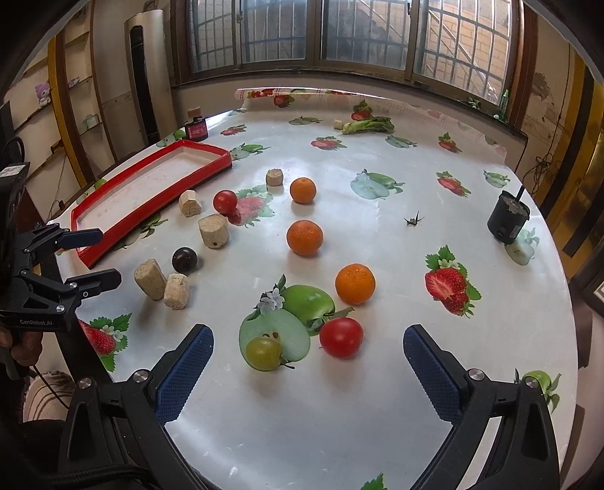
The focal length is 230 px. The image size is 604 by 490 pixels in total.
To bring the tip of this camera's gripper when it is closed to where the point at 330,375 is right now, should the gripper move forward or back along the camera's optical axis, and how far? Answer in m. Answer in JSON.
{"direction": "forward", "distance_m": 0.033}

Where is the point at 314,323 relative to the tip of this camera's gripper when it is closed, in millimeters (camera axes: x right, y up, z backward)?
(4, -18, -64)

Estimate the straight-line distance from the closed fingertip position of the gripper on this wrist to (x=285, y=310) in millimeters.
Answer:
74

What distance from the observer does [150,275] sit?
180mm

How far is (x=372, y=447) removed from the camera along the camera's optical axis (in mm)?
122

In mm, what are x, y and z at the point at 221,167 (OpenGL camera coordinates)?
(-145, 154, -349)

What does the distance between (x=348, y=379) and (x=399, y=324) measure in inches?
2.68

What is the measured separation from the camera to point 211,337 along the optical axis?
0.361 ft

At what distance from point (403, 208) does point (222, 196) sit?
0.242m

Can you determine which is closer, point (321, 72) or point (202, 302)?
point (202, 302)

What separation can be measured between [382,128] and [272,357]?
1.930ft

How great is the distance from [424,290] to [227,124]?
2.161 feet

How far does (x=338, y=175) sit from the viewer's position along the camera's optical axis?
352mm

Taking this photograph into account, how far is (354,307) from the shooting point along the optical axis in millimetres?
203

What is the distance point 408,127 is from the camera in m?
0.542

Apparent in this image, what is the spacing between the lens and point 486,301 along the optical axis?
201mm

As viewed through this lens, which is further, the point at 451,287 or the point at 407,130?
the point at 407,130

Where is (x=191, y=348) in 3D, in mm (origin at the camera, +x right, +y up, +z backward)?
(-51, -39, -86)

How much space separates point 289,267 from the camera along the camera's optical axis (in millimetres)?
231

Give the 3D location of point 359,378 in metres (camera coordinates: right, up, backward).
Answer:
(0.040, -0.092, -0.161)

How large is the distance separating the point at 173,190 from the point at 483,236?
46.5cm

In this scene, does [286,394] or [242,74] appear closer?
[286,394]

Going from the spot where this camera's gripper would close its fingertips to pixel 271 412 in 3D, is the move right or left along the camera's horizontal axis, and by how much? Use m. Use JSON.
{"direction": "left", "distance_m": 0.028}

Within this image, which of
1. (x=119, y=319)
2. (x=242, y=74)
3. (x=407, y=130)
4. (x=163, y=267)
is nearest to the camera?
(x=119, y=319)

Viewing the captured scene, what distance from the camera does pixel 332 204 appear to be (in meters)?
0.300

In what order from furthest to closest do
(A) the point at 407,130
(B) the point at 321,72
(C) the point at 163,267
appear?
(B) the point at 321,72 → (A) the point at 407,130 → (C) the point at 163,267

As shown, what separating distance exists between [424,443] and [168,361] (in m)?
0.182
